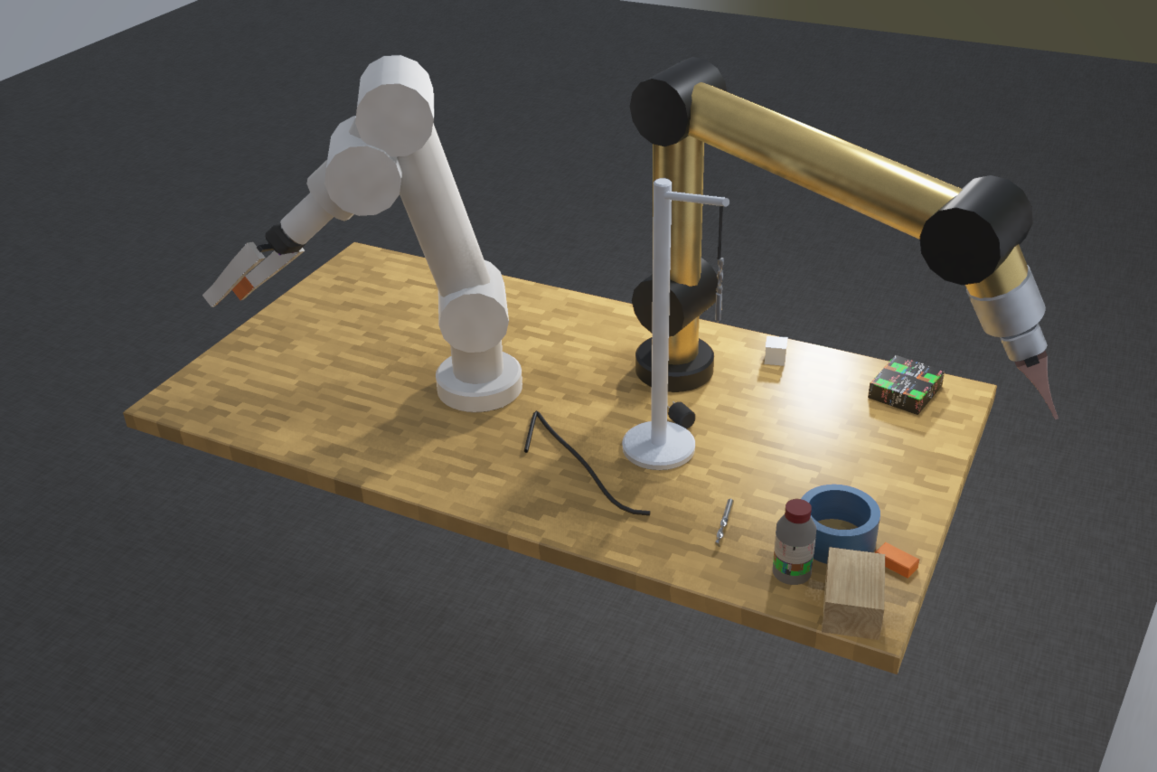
1. In terms of depth, which comes first from the camera: the box located at (906, 384) or the surface at (926, 615)?
the box located at (906, 384)
2. How far does the camera sit from the plug located at (681, 414)? Use cm. Round it.
168 cm
3. For this image, determine the depth of the surface at (695, 311). Use cm. Round it.
171 cm
4. What's the range from the camera to the surface at (444, 275)? Use cm. Round it.
164 cm
5. What's the depth of the surface at (646, 430) in this frame? Use cm. Round it.
167 cm
6. Which has the lower depth value, the surface at (1015, 590) or the surface at (1126, 697)?
the surface at (1126, 697)
